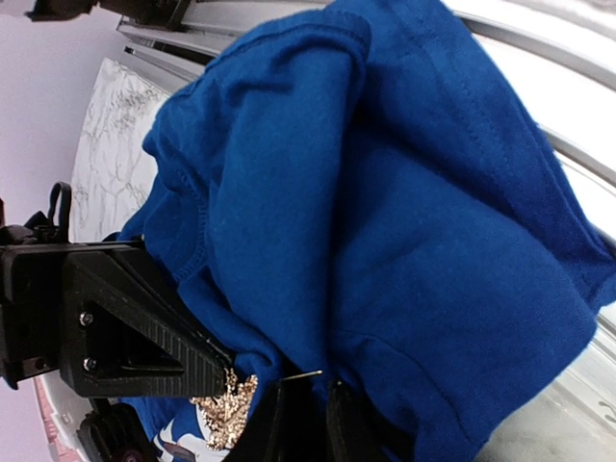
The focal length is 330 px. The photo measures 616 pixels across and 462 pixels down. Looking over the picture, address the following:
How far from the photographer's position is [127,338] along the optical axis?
0.111 m

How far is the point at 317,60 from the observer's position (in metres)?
0.087

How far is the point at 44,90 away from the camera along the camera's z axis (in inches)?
15.86

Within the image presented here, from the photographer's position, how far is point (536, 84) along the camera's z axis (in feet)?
0.248

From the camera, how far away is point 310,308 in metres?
0.086

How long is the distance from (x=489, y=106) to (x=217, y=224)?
3.62 inches

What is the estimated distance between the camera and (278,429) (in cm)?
6.7

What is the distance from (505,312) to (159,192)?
0.531ft

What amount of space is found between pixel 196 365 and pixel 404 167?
0.293 feet

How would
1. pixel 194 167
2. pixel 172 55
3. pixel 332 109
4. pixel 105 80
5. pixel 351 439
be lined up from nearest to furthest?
pixel 351 439 → pixel 332 109 → pixel 194 167 → pixel 172 55 → pixel 105 80

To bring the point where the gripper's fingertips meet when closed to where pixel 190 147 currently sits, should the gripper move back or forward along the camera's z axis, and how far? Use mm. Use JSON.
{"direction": "forward", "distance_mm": 26}

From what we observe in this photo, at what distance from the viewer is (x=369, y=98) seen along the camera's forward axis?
0.105 metres

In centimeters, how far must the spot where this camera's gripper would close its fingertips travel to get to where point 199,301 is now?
5.2

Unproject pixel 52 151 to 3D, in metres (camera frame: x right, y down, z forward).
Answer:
(-0.454, -0.131, 0.453)

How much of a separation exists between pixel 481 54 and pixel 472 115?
20 millimetres

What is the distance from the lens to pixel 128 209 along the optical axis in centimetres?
23.4

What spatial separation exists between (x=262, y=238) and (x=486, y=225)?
6.1 centimetres

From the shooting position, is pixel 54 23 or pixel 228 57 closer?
pixel 228 57

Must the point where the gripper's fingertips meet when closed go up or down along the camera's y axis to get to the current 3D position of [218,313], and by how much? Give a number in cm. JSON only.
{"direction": "up", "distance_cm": 2.2}

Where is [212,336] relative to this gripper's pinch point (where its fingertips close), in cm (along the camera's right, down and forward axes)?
(-3.3, -1.5, 1.2)

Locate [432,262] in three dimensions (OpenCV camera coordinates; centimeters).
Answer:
(3.2, 1.0, 8.0)

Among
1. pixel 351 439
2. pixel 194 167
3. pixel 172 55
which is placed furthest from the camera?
pixel 172 55

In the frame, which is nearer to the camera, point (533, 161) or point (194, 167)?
point (533, 161)

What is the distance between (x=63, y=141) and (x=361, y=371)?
0.614 meters

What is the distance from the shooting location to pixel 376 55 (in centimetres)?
10.4

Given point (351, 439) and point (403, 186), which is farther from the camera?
point (403, 186)

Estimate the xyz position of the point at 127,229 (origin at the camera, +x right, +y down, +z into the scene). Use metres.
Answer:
(-0.117, 0.003, 0.192)
